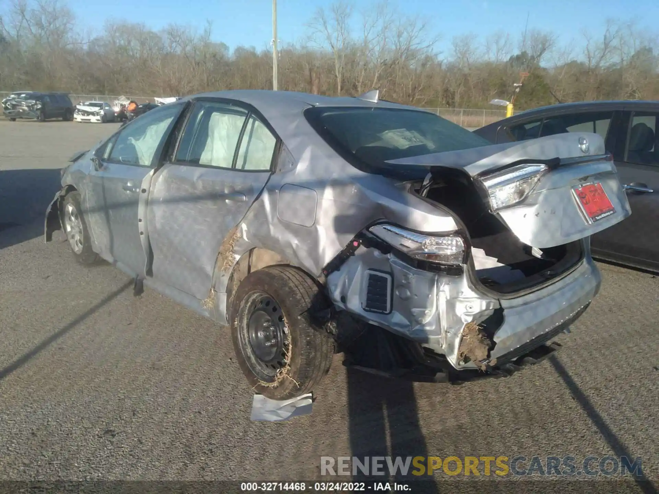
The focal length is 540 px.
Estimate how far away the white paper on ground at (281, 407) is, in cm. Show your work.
Endpoints: (251, 408), (312, 407)
Real size ≈ 34.9 cm
Size in pixels = √((312 − 251)² + (408 − 407)²) = 61 px
Depth = focal length × real size ÷ size in pixels = 540 × 34.9 ÷ 61 = 309.0 cm
